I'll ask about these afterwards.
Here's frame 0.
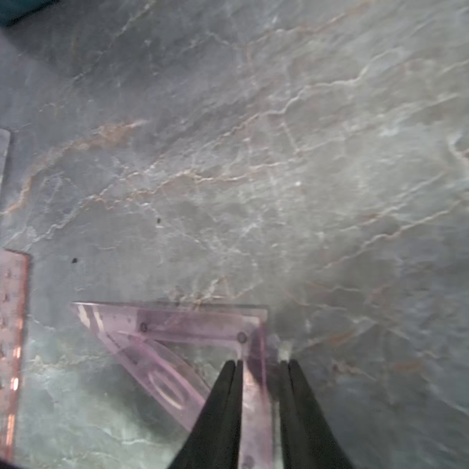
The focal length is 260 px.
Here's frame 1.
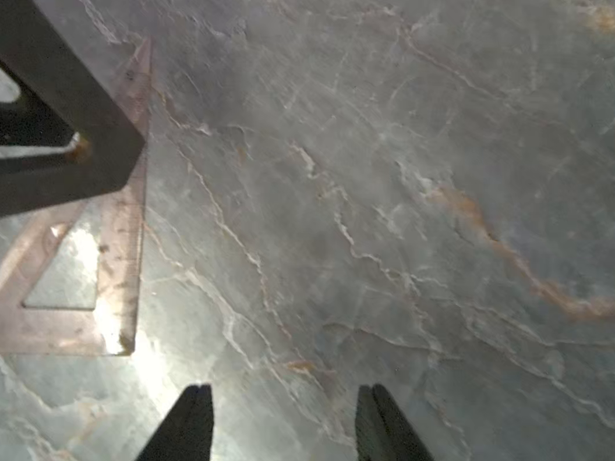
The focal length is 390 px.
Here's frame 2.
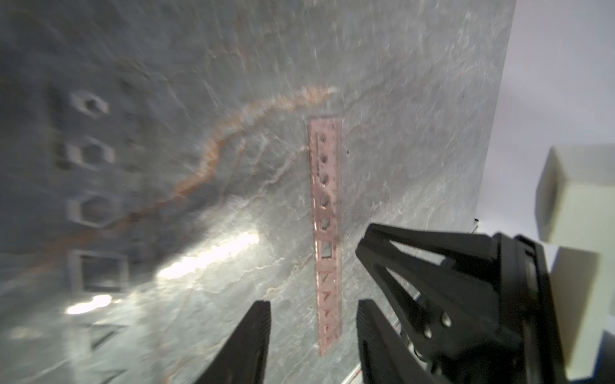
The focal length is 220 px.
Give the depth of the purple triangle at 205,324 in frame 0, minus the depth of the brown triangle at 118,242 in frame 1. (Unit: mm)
-41 mm

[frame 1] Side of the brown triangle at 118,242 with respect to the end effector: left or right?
left

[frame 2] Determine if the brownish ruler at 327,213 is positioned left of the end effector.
no

